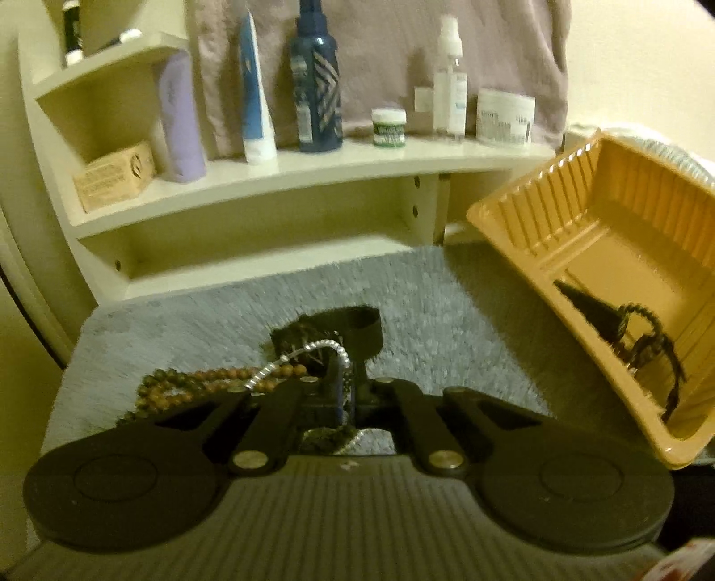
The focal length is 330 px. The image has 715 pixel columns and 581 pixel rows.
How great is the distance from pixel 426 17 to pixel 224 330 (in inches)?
13.00

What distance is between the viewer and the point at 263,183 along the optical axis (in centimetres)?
23.0

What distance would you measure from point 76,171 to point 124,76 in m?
0.10

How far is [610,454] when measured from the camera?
0.05 metres

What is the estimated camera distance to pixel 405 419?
0.08 metres

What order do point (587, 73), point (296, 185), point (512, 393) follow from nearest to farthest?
point (512, 393), point (296, 185), point (587, 73)

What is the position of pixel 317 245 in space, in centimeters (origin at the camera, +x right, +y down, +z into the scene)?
(-3.1, -3.6, 33.0)

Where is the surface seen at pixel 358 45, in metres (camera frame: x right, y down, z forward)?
(0.009, -0.212, 0.247)

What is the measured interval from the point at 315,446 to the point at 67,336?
15.78 inches

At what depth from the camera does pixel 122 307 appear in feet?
0.83

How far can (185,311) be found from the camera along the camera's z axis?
0.816ft

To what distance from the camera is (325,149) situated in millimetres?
265

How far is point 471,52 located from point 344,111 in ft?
0.49

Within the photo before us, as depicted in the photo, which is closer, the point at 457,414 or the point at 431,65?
the point at 457,414

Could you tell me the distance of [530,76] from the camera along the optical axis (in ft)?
0.94

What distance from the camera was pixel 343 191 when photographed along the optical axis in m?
0.34

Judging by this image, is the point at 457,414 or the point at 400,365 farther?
the point at 400,365

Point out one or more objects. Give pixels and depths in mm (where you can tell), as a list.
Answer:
- orange plastic tray [603, 250]: 239 mm
- grey fluffy mat [447, 322]: 230 mm
- silver chain [313, 347]
- blue bottle [317, 90]: 232 mm
